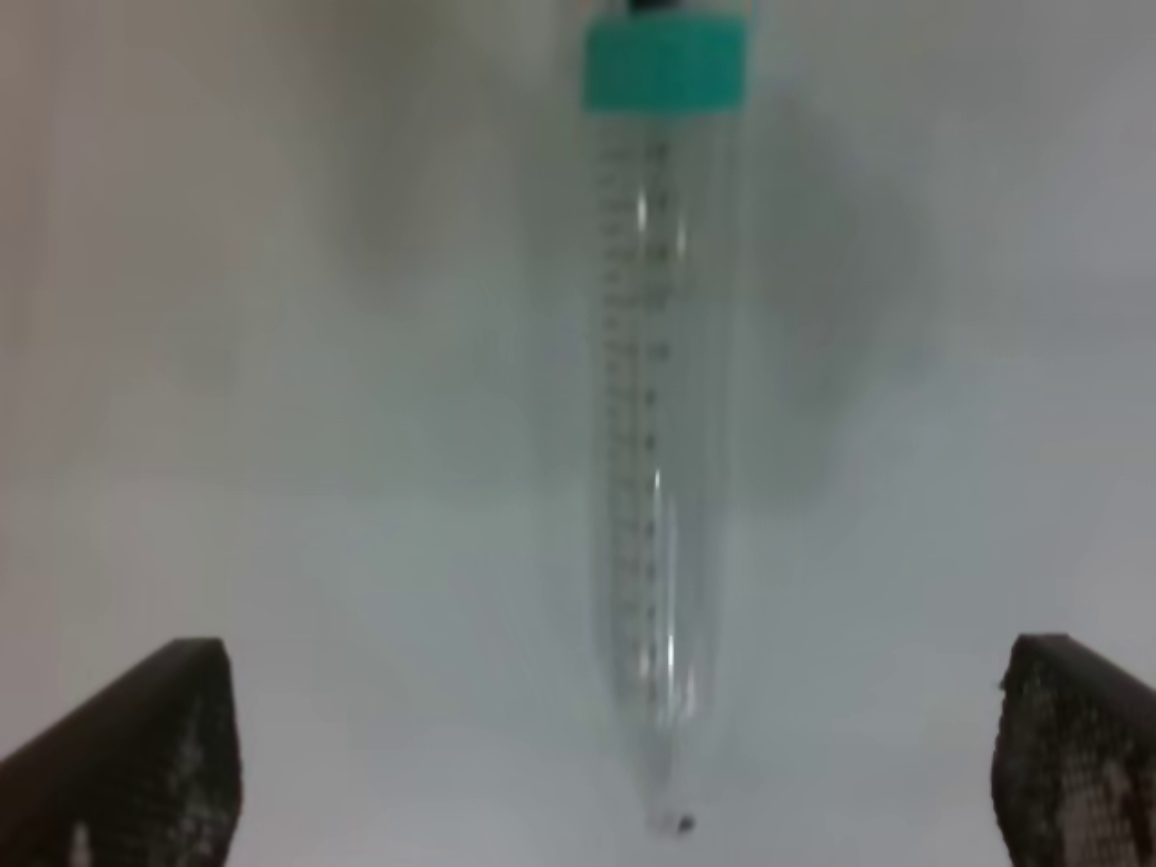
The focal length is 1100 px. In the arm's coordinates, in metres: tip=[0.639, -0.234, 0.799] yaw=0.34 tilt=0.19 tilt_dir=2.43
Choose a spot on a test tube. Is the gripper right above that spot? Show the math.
Test tube: at (660, 452)
Going straight down, the gripper lands at: (618, 545)
Offset right in the image ≈ 0.006 m
Offset up in the image ≈ 0.016 m
Image right, in the arm's axes = (cos(yaw), sin(yaw)) = (cos(0.34), sin(0.34)) = (0.943, 0.333)
Image up, in the arm's axes = (-sin(yaw), cos(yaw)) = (-0.333, 0.943)
Move = offset right × image right + offset up × image up = 0.006 × (0.943, 0.333) + 0.016 × (-0.333, 0.943) = (0.000, 0.017) m
New position = tip + move = (0.639, -0.234) + (0.000, 0.017) = (0.639, -0.217) m
Distance to move = √(0.000² + 0.017²) = 0.017 m
Lined up (within 0.02 m)? 0.017 < 0.02, so yes
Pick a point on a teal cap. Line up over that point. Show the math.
Teal cap: at (665, 64)
Going straight down, the gripper lands at: (618, 545)
Offset right in the image ≈ 0.005 m
Offset up in the image ≈ 0.071 m
Image right, in the arm's axes = (cos(yaw), sin(yaw)) = (cos(0.34), sin(0.34)) = (0.943, 0.333)
Image up, in the arm's axes = (-sin(yaw), cos(yaw)) = (-0.333, 0.943)
Move = offset right × image right + offset up × image up = 0.005 × (0.943, 0.333) + 0.071 × (-0.333, 0.943) = (-0.019, 0.069) m
New position = tip + move = (0.639, -0.234) + (-0.019, 0.069) = (0.620, -0.165) m
Distance to move = √((-0.019)² + 0.069²) = 0.072 m
Lined up to begin with (within 0.02 m)? 0.072 ≥ 0.02, so no
